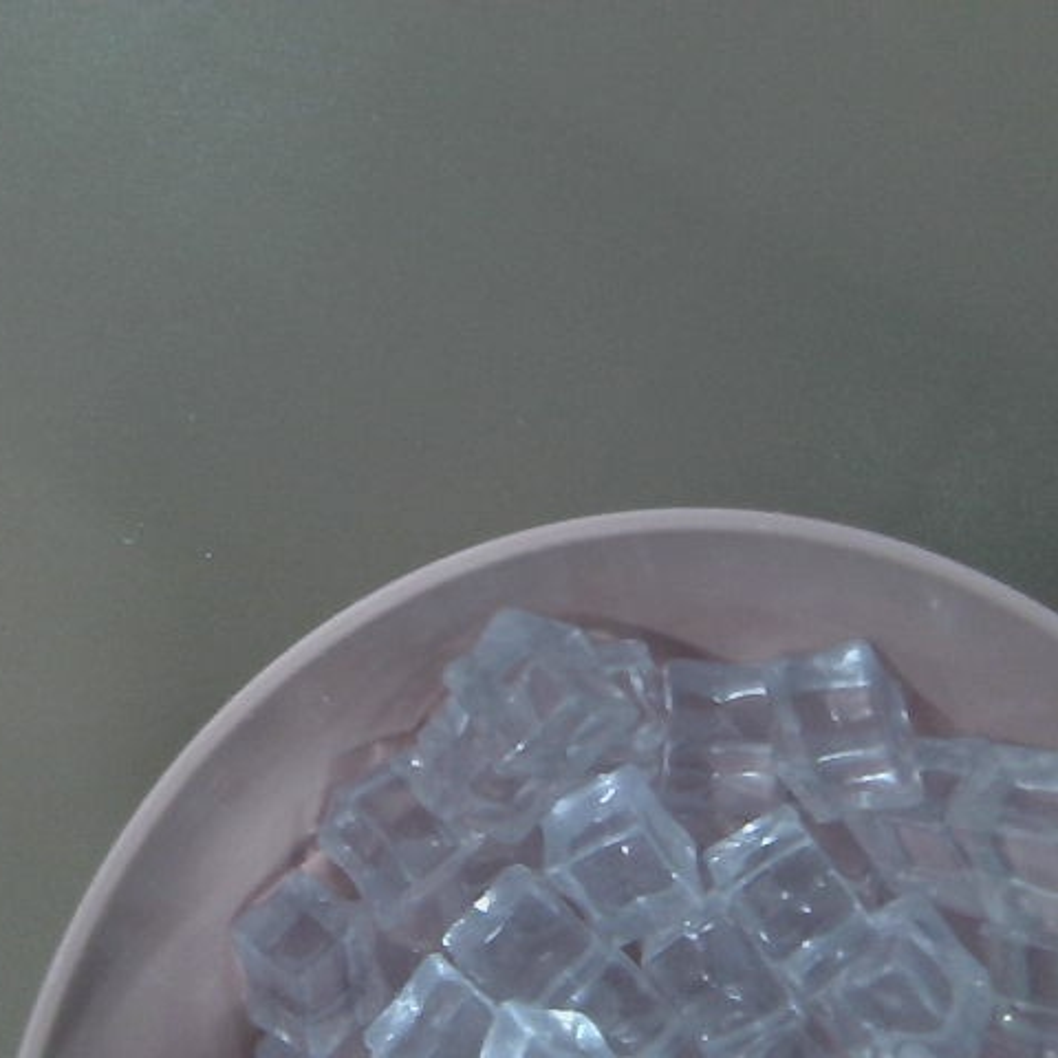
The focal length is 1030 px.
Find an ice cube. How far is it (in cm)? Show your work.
Location: (618, 854)
Endpoints: (571, 793), (662, 915)
Size in pixels = √((662 - 571)² + (915 - 793)²) = 152 px
Actual size ≈ 2.8 cm
Depth = focal length × actual size / size in pixels = 1030 × 2.8 / 152 = 19.0 cm
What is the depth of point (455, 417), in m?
0.257
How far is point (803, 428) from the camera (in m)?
0.259
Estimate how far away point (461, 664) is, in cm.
17.9
